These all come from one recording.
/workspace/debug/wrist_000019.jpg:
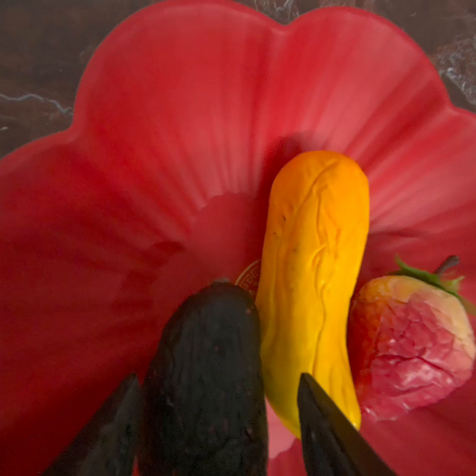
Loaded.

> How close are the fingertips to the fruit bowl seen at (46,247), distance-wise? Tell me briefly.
Something like 7.5 centimetres.
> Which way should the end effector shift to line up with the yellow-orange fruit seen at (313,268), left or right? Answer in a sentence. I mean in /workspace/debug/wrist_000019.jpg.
The answer is right.
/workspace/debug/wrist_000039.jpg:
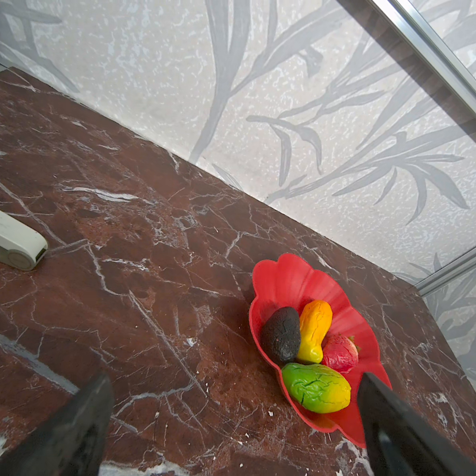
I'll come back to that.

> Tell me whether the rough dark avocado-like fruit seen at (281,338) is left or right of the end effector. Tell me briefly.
Right, no doubt.
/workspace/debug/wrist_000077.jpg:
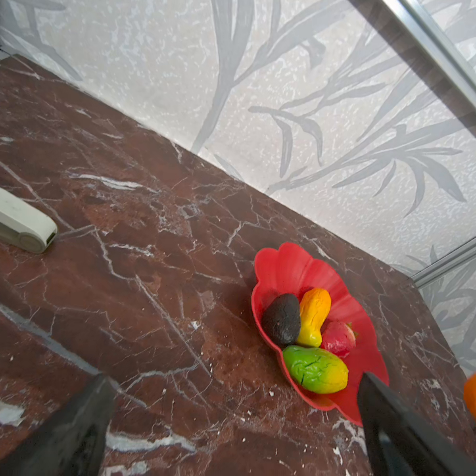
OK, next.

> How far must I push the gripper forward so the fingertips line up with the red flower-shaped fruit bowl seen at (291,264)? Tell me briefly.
The red flower-shaped fruit bowl seen at (291,264): 33.4 centimetres.
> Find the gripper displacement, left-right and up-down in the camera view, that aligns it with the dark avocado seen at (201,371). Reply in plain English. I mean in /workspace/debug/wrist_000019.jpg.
0.5 centimetres left and 0.8 centimetres up to line up with the dark avocado seen at (201,371).
